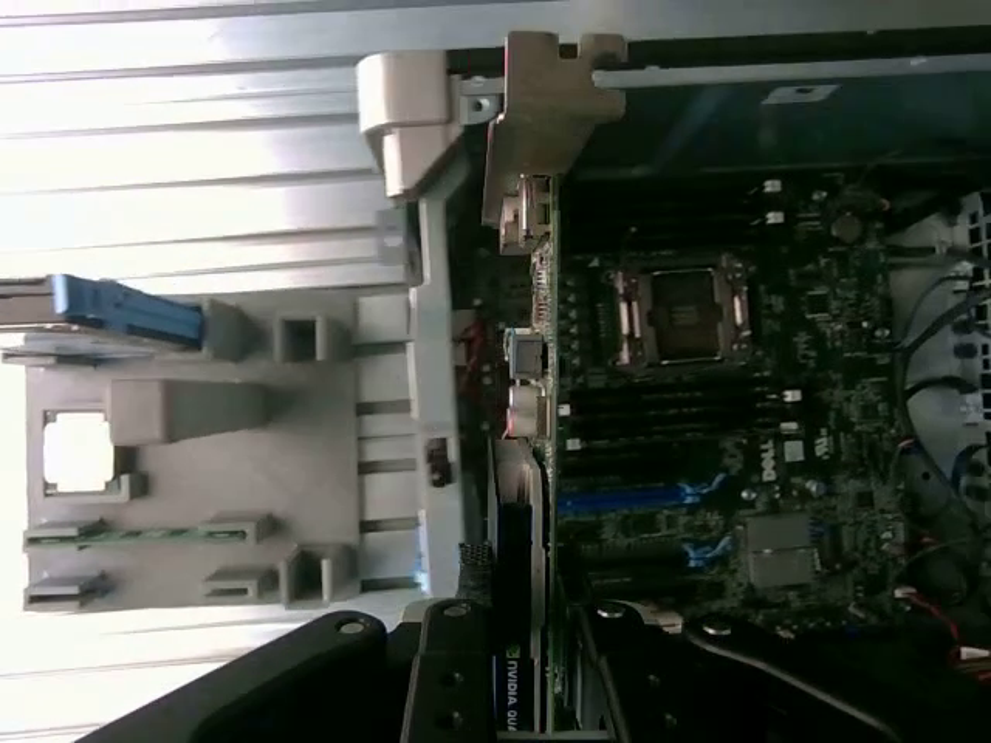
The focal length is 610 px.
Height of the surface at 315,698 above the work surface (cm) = 32.5
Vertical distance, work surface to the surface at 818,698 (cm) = 33.3
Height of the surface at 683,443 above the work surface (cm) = 1.6
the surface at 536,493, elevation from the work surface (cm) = 27.4
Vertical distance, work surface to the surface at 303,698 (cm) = 32.7
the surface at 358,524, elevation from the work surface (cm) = 0.0
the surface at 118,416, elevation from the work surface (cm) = 14.4
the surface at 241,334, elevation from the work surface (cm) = 0.0
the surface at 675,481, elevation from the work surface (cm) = 1.6
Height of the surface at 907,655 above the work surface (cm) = 2.1
